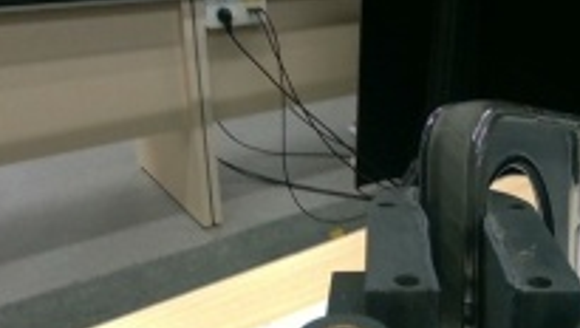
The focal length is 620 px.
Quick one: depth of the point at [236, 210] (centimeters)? 202.0 cm
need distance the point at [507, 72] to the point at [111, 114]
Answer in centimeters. 99.9 cm
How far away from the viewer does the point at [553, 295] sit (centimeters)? 7.1 cm
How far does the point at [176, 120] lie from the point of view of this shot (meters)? 1.764 m
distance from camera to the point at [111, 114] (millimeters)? 1679 mm
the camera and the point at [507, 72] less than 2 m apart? Yes
